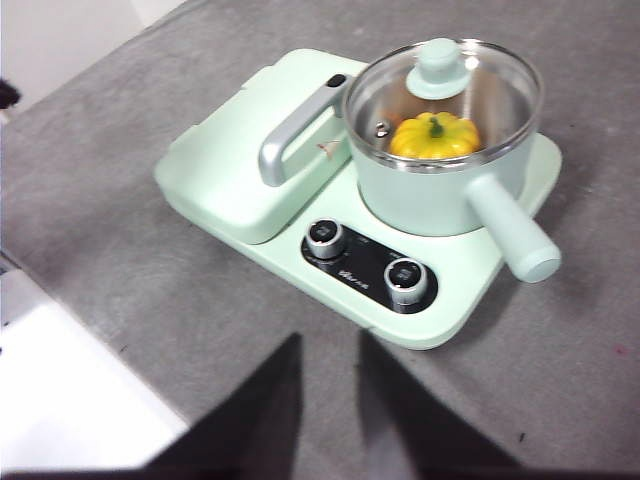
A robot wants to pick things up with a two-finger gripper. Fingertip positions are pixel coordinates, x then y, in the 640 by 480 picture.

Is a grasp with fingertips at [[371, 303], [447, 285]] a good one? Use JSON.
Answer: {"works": true}

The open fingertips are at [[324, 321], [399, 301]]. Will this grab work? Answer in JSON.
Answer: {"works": false, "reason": "finger_hits_object"}

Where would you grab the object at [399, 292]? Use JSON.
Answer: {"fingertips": [[374, 287], [440, 281]]}

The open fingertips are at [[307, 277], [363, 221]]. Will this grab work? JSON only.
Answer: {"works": false, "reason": "blocked"}

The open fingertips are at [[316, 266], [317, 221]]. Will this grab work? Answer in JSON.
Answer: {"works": true}

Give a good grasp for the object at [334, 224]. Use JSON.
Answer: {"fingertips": [[298, 224], [359, 259]]}

